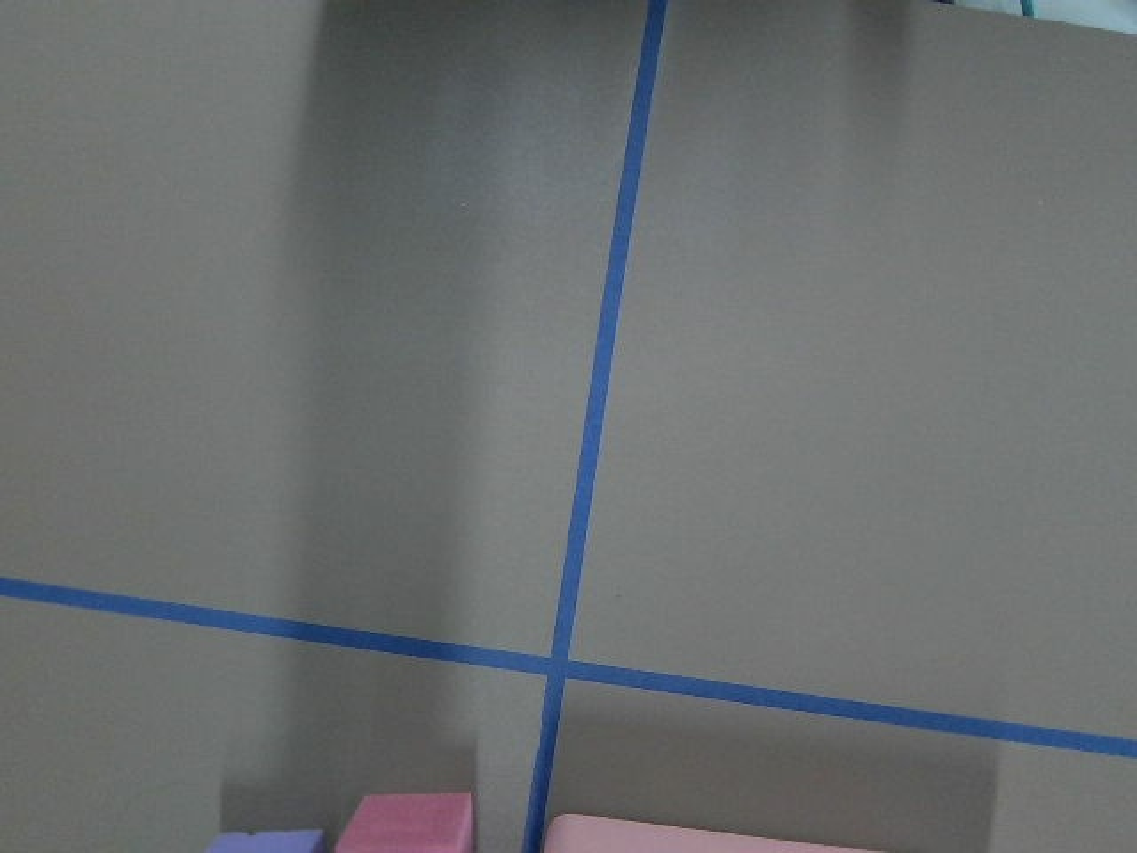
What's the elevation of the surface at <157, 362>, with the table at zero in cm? 0.0 cm
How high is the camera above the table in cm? 46.1 cm
